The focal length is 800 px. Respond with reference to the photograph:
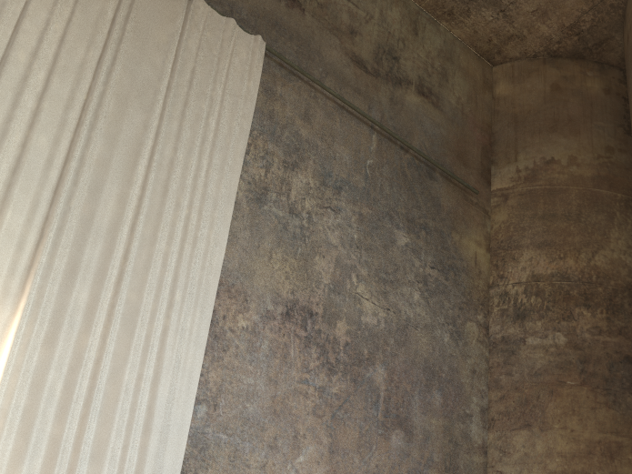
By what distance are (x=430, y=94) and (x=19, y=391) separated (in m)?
7.53

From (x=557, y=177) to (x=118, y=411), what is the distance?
293 inches

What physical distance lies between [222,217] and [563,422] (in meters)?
4.66

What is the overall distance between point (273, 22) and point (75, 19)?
281 cm

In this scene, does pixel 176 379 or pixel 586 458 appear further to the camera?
pixel 586 458

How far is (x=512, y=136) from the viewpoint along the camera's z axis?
12125mm

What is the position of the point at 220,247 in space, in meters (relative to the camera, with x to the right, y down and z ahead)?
(-0.93, 0.12, 7.95)

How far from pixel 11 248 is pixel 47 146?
1077 millimetres

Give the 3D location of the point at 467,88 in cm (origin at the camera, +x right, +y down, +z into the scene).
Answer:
(228, -219, 1243)

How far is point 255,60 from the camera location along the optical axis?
30.8 feet

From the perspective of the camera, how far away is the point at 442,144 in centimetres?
1139

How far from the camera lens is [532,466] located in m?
8.94

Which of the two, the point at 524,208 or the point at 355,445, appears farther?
the point at 524,208

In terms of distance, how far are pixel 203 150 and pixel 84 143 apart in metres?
1.25

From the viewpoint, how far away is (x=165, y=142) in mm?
8105

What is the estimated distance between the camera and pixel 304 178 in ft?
30.6

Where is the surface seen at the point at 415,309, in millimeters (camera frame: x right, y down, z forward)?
(1190, 866, 9559)

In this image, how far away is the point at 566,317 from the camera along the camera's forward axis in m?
10.1

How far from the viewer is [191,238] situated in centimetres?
775

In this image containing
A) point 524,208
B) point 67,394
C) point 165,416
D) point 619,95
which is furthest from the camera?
point 619,95

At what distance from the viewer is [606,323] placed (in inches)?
394

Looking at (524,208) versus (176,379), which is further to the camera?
(524,208)

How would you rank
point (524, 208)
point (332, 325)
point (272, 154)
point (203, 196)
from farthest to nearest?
point (524, 208) > point (272, 154) > point (332, 325) > point (203, 196)
